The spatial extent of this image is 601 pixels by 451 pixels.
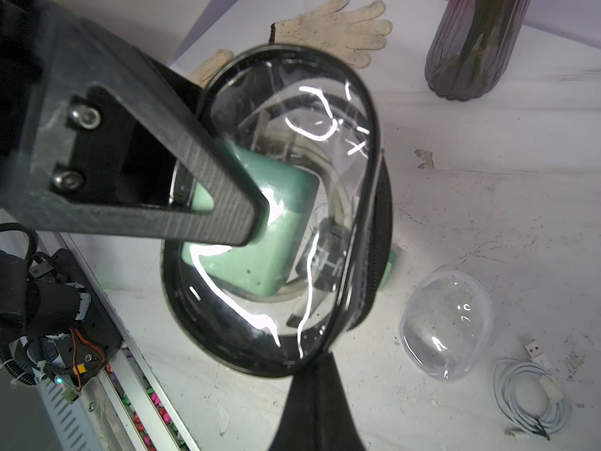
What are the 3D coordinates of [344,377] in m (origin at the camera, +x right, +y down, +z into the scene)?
(0.050, 0.157, 0.283)

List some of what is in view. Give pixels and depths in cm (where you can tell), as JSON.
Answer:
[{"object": "mint green adapter", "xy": [269, 249], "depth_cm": 9.5}, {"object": "clear zip case", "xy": [308, 117]}, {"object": "coiled cable", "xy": [340, 195]}]

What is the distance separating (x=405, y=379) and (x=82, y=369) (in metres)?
0.399

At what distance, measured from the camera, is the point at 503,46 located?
292 mm

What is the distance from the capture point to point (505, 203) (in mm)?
299

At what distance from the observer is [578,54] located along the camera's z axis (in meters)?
0.337

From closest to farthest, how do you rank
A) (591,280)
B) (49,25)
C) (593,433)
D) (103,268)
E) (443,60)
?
(49,25) < (593,433) < (591,280) < (443,60) < (103,268)

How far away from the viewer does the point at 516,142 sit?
0.319 meters

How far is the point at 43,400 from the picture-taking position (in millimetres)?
357

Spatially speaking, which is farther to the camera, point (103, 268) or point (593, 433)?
point (103, 268)

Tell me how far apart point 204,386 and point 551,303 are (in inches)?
15.79

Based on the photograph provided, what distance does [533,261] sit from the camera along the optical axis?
0.897 feet

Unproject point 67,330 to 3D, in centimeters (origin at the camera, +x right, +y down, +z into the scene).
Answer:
(-31.8, 13.3, 36.5)

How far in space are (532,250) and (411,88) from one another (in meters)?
0.267

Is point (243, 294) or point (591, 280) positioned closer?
point (243, 294)

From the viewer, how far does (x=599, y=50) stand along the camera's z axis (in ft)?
1.086

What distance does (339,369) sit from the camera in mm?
286

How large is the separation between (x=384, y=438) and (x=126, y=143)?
31.8 centimetres
